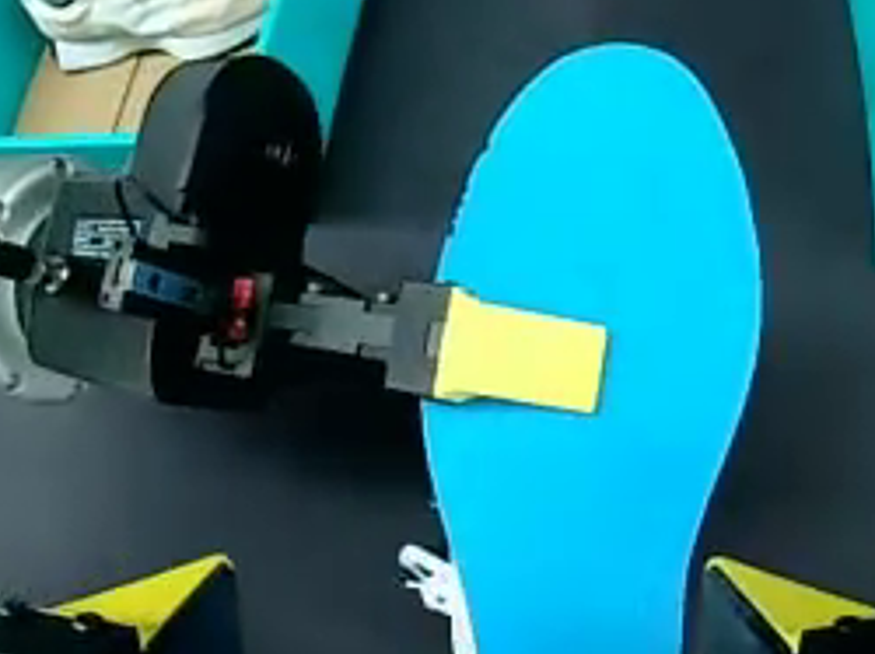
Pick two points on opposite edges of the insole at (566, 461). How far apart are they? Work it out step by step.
Actual size: about 7.5 cm
Edge pixels: (427, 446), (716, 479)
Apparent size = sqrt((716 - 427)^2 + (479 - 446)^2) = 291 px
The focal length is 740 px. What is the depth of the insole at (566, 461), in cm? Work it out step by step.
Depth = focal length * actual size / apparent size = 740 * 7.5 / 291 = 19.1 cm
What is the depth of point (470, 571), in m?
0.188
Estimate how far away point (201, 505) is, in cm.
50.1
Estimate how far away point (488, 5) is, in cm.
57.7
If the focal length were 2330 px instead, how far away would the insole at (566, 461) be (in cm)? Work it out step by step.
Depth = focal length * actual size / apparent size = 2330 * 7.5 / 291 = 60.1 cm
